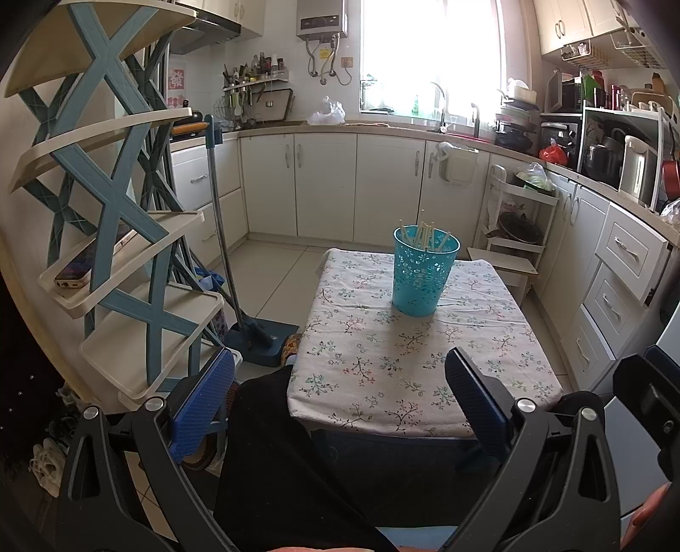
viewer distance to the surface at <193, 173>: 44in.
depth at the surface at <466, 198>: 51in.
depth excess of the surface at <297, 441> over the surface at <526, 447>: 10in.
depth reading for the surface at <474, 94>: 54in.
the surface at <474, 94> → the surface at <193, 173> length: 76in.
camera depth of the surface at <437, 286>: 19in.
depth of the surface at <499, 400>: 3in.
